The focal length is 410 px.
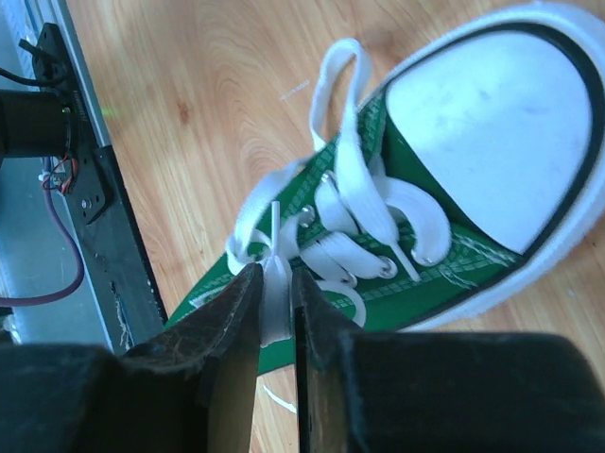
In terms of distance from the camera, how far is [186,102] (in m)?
0.282

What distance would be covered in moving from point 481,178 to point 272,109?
13.9 centimetres

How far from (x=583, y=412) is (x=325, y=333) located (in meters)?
0.056

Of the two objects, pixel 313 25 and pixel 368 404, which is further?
pixel 313 25

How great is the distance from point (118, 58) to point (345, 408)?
37.3 cm

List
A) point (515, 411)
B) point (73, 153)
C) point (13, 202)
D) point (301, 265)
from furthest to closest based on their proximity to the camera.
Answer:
1. point (13, 202)
2. point (73, 153)
3. point (301, 265)
4. point (515, 411)

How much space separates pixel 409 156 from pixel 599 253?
0.076m

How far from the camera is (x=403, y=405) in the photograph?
31 mm

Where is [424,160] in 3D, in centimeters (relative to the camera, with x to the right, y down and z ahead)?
(4.0, -2.1, 13.3)

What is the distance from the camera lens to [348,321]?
93mm

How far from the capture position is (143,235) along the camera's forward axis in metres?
0.354

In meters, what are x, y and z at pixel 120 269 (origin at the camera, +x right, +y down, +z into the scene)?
(-0.178, 0.042, 0.391)

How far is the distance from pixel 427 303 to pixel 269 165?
12.6 centimetres

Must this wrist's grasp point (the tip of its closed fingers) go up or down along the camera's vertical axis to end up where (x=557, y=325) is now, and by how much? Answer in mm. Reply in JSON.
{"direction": "down", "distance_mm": 20}

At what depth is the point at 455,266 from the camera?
140mm

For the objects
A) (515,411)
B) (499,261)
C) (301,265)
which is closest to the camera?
(515,411)

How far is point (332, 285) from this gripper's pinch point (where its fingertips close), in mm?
23

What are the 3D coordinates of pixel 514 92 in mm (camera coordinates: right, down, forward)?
(59, -37, 114)

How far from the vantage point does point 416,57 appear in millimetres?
141

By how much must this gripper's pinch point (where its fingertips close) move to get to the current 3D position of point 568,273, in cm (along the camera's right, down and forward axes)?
(10.7, 0.0, 0.1)

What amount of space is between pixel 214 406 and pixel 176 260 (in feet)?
0.890

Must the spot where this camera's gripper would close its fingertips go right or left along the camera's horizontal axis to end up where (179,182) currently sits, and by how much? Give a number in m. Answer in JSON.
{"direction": "left", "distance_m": 0.084}

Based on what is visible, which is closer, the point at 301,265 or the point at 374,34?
the point at 301,265

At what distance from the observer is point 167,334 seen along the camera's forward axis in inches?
3.39

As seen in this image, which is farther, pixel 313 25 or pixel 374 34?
pixel 313 25

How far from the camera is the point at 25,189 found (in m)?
0.540

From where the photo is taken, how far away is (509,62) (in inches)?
4.46
